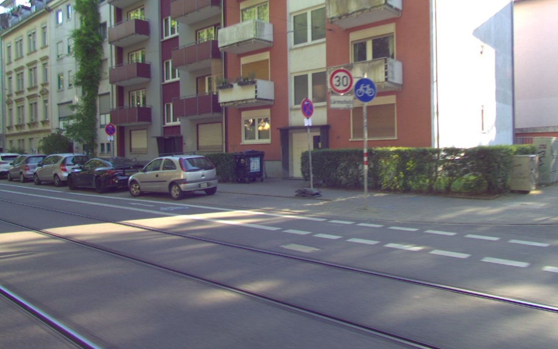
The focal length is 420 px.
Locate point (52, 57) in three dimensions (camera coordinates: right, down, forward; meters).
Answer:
(-20.35, -10.24, 37.83)

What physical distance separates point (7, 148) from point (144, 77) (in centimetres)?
2887

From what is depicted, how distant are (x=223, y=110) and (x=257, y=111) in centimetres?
173

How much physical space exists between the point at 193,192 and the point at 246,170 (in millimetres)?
4345

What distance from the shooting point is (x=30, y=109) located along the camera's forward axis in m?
42.4

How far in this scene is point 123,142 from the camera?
101ft

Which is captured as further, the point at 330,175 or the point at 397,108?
the point at 397,108

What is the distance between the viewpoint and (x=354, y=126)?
1726cm

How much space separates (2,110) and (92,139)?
22.9 meters

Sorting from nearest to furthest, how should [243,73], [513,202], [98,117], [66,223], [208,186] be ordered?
1. [66,223]
2. [513,202]
3. [208,186]
4. [243,73]
5. [98,117]

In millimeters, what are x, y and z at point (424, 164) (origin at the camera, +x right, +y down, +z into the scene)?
(4259, -302, 12336)

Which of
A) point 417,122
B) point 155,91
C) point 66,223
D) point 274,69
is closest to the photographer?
point 66,223

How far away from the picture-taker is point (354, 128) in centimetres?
1725

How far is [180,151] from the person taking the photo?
26081mm

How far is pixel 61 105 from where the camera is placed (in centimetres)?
3676

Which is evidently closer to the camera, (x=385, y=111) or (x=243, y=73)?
(x=385, y=111)

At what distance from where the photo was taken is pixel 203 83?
24.7 metres

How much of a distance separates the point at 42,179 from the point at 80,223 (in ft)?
47.1

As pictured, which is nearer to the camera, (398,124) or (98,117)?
(398,124)

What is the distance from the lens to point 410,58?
50.8 feet

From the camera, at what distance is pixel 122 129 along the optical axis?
1178 inches

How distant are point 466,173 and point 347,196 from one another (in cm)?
352

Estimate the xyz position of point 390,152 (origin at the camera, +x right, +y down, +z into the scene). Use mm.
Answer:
(3502, -688, 13243)
